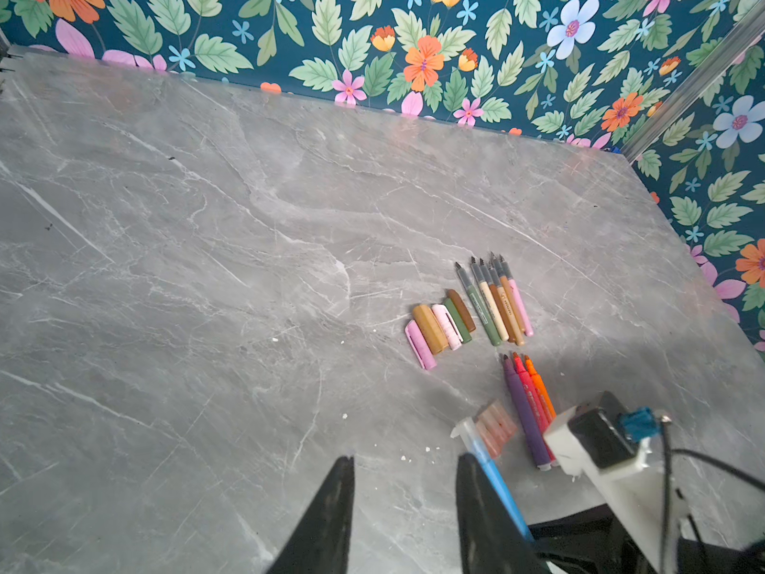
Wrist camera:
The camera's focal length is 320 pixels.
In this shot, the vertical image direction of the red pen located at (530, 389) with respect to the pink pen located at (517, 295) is down.
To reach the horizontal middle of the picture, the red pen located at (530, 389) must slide left.
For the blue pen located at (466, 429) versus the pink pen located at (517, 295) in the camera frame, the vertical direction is down.
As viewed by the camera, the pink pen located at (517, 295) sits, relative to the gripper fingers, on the right.
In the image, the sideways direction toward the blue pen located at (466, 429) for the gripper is right.
